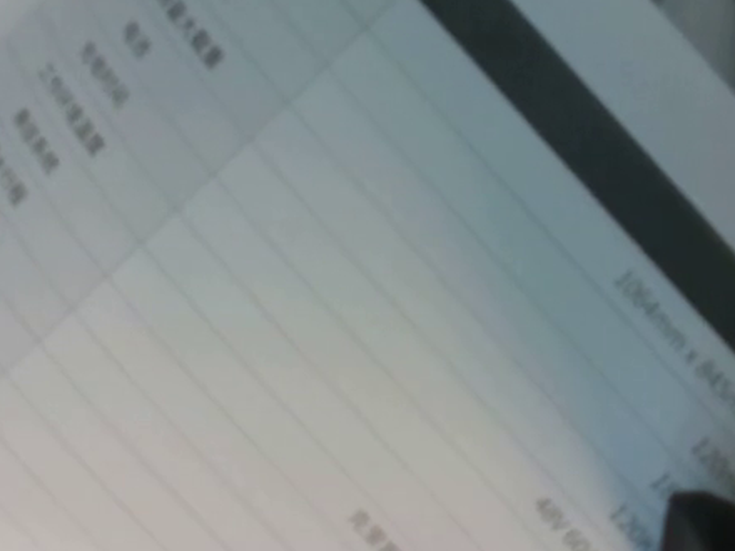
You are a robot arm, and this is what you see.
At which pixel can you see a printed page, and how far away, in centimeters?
(306, 291), 12.5 cm
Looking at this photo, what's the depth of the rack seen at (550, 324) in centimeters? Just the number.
Not in this picture.
